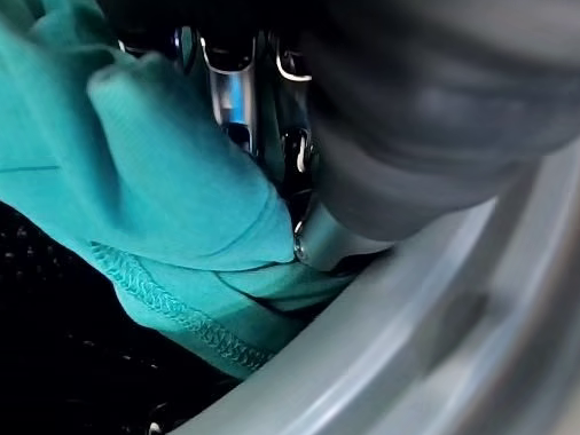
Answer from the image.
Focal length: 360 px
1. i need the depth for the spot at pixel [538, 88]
1.9 in.
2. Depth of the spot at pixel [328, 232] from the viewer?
3.3 in.
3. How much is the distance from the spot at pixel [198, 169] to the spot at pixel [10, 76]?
Around 1.4 in, point to point.
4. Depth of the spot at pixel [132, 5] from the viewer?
Close to 2.6 in.
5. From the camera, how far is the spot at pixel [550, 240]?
2.9 in, roughly.
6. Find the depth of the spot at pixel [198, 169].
Roughly 2.7 in.
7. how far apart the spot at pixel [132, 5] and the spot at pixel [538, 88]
Straight line: 2.6 in.
